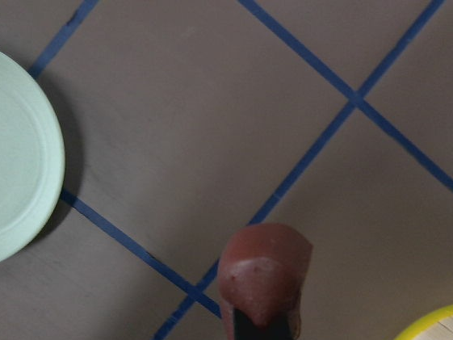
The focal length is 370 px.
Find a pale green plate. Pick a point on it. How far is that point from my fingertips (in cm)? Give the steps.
Where the fingertips would meet: at (257, 329), depth ≈ 16.0 cm
Pale green plate: at (15, 143), depth ≈ 33.5 cm
Forward = object depth - fingertip depth = 33.5 - 16.0 = 17.5 cm
Right of the fingertips ≈ -20.5 cm
Down from the fingertips ≈ -10.3 cm
Straight-line distance = √(forward² + right² + down²) = √(17.5² + (-20.5)² + (-10.3)²) = 28.9 cm
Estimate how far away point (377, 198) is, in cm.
36.7
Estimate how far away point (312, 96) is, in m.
0.35
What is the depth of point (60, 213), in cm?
34.6
